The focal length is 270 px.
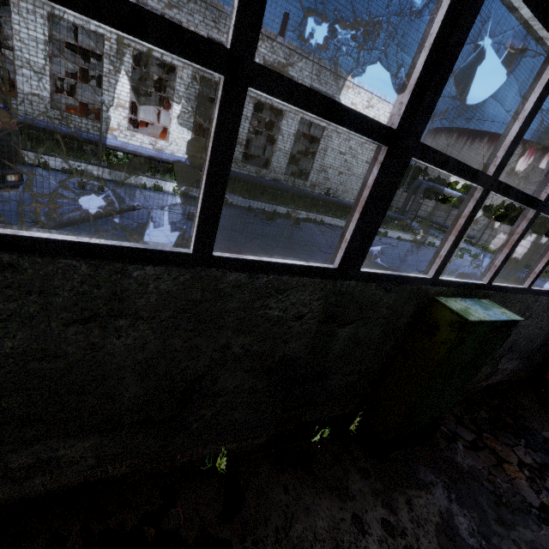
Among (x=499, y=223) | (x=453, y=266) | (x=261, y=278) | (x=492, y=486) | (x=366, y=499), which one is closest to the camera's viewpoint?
(x=261, y=278)

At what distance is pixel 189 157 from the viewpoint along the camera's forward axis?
74.9 ft

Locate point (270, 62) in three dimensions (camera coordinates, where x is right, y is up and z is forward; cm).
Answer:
(-31, 1688, 2183)

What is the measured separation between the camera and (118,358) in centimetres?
205

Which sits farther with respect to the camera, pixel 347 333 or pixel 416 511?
pixel 416 511

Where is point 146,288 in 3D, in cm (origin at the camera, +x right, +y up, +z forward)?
(-87, -10, 187)

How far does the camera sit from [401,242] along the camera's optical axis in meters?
22.3

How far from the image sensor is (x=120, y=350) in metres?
2.03

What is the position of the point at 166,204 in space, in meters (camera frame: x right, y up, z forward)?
(-4.97, 3.23, 12.68)

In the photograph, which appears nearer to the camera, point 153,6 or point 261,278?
point 261,278

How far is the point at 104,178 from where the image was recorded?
1313cm

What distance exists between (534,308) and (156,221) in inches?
429

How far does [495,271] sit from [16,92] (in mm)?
26255

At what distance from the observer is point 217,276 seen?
2047 millimetres

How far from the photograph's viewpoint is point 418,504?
11.7ft

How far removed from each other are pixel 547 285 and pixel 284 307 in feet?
109

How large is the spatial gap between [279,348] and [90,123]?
23984mm

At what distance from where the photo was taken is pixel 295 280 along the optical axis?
7.77ft

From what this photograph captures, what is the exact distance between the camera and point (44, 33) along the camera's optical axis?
16516mm

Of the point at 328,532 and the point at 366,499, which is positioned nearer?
the point at 328,532

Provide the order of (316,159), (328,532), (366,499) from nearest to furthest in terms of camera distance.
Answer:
1. (328,532)
2. (366,499)
3. (316,159)

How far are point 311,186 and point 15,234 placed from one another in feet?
95.5

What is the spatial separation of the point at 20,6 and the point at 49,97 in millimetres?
4375
